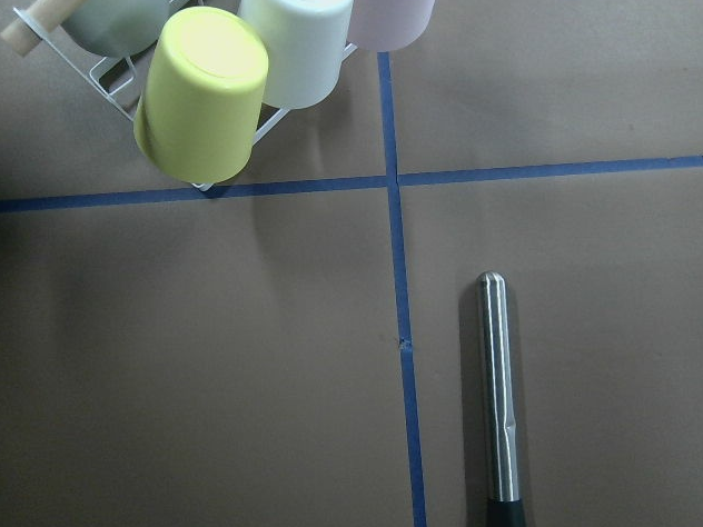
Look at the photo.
Input: How far away does the steel muddler at <497, 398> sit from the point where this was shot?
A. 401 mm
B. 747 mm
Output: A.
Input: How far away does the spot at pixel <240, 204> sit from the point where this was shot?
A. 722 mm
B. 418 mm
C. 243 mm
Output: B.
Input: How far away does the spot at pixel <21, 279> sit from the point where this was shot?
A. 1173 mm
B. 407 mm
C. 691 mm
Output: B.
Input: How far away does the spot at pixel <199, 208> sit from the point where this was shot?
A. 804 mm
B. 417 mm
Output: B.
Input: How far away does the spot at pixel <197, 15> sit from the point where this was shot?
A. 275 mm
B. 894 mm
C. 495 mm
D. 152 mm
Output: A.
